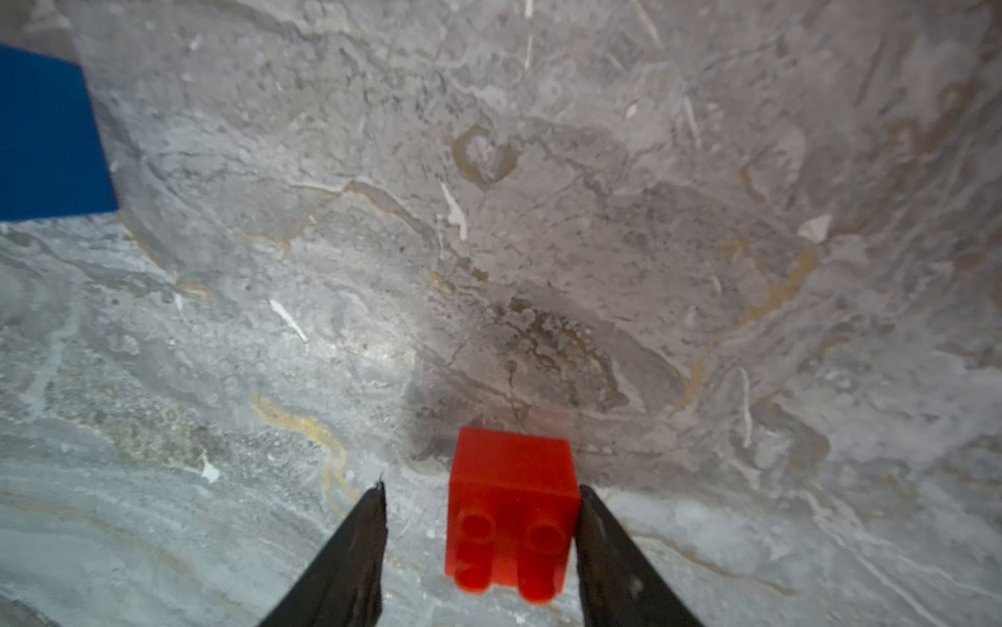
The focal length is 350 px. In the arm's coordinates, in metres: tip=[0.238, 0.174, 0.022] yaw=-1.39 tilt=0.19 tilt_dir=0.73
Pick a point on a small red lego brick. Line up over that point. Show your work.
Small red lego brick: at (512, 510)
Where the gripper would land: (483, 509)
Gap right in the image ≈ 0.008 m
Gap up in the image ≈ 0.008 m
Image right, in the arm's axes = (cos(yaw), sin(yaw)) = (cos(-1.39), sin(-1.39)) = (0.180, -0.984)
Image up, in the arm's axes = (-sin(yaw), cos(yaw)) = (0.984, 0.180)
Move = gap right × image right + gap up × image up = 0.008 × (0.180, -0.984) + 0.008 × (0.984, 0.180) = (0.009, -0.006) m
New position = tip + move = (0.238, 0.174) + (0.009, -0.006) = (0.247, 0.168) m
Length of the move = √(0.009² + (-0.006)²) = 0.011 m
Already lined up (within 0.02 m)? 0.011 < 0.02, so yes
